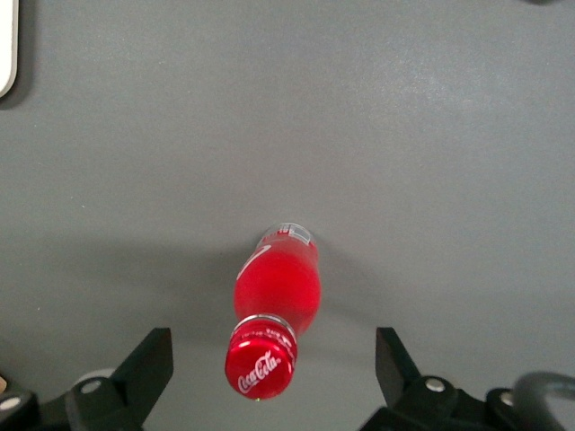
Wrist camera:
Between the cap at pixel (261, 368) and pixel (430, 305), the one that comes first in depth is the cap at pixel (261, 368).
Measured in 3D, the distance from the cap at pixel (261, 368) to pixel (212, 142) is 21.9 cm.
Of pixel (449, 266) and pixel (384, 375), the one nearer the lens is pixel (384, 375).
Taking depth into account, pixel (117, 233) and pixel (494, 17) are 37.0 cm apart.
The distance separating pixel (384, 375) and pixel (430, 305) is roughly 21.6 cm.
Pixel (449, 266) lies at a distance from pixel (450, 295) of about 2.8 cm.
